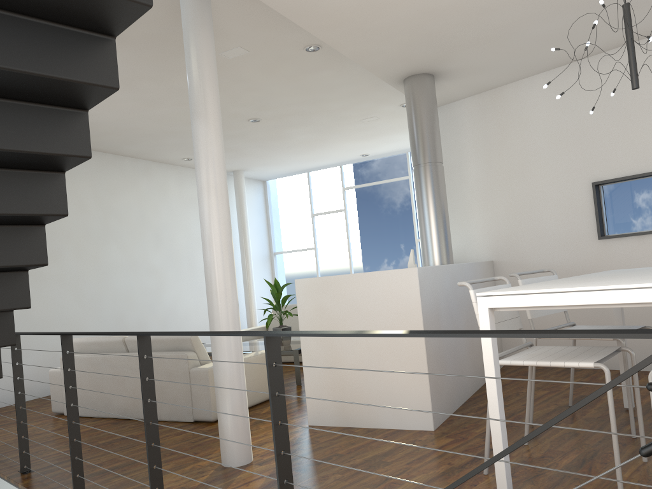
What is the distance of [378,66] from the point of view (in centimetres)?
375

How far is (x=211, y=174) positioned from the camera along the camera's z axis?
8.76 ft

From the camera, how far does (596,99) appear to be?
3.95m

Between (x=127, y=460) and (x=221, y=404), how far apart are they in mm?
697

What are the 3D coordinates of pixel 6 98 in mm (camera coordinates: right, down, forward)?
(-1005, -505, 1773)

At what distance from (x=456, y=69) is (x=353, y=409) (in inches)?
95.8

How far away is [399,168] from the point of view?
7.67 m

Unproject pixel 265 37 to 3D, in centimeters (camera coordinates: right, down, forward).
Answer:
(-39, -142, 362)

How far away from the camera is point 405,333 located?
3.69 feet

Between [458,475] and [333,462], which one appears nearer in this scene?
[458,475]

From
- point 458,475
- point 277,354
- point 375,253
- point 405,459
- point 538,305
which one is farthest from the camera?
point 375,253

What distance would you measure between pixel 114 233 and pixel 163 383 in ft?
9.46

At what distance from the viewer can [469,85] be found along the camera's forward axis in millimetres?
4327

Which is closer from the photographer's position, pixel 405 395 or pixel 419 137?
pixel 405 395

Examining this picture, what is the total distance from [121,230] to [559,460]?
16.8 feet

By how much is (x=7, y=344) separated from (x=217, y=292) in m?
0.99

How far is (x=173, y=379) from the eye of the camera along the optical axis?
3651 millimetres

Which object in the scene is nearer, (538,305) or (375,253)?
(538,305)

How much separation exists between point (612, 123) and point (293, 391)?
2.98m

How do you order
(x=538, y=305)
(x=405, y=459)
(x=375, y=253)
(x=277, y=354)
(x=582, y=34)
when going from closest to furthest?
(x=277, y=354) < (x=538, y=305) < (x=405, y=459) < (x=582, y=34) < (x=375, y=253)

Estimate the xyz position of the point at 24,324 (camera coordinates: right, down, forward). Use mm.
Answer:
(-2717, 587, 5087)

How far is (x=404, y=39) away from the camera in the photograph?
335 centimetres

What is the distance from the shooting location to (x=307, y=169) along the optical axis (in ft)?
26.4
